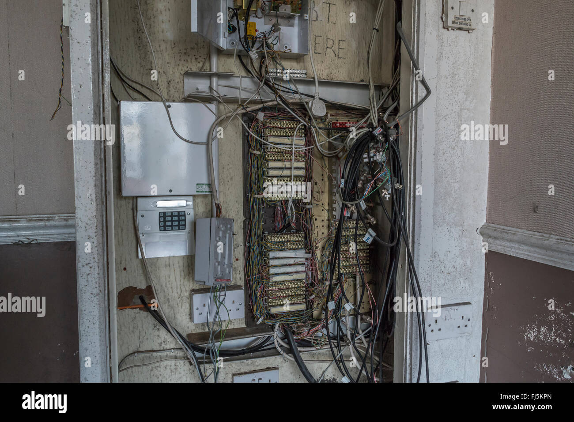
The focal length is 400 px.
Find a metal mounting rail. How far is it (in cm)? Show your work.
Position in the image: (264, 95)
Edge pixels: (183, 84), (381, 91)
Size in the image = √((381 − 183)² + (91 − 84)²) = 198 px
Real size ≈ 58.4 cm
Distance from the camera = focal length × real size / size in the image = 400 × 58.4 / 198 = 118.0 cm
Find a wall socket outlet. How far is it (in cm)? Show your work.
Position in the image: (448, 321)
Edge pixels: (426, 329), (472, 312)
Size in the image = √((472 − 426)² + (329 − 312)²) = 49 px
Real size ≈ 13.6 cm
Distance from the camera = focal length × real size / size in the image = 400 × 13.6 / 49 = 111.0 cm
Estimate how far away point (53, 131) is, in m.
1.079
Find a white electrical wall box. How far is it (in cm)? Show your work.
Position in the image: (165, 148)
Edge pixels: (149, 101), (180, 194)
Size in the image = √((180 − 149)² + (194 − 101)²) = 98 px
Real size ≈ 27.2 cm
Distance from the camera = focal length × real size / size in the image = 400 × 27.2 / 98 = 111.0 cm
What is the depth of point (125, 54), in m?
1.110
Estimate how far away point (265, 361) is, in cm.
123.9
